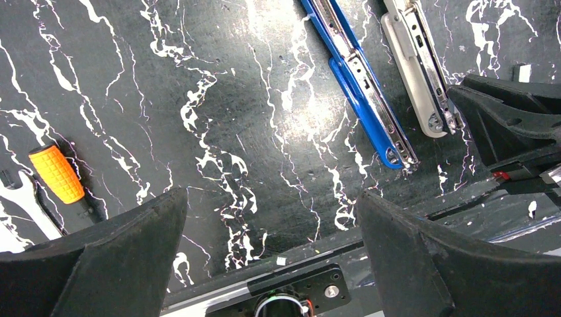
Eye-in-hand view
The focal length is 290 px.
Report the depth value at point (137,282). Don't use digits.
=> ten centimetres
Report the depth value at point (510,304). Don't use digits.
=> six centimetres
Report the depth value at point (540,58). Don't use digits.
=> thirty-two centimetres
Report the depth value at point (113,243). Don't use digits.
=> eight centimetres
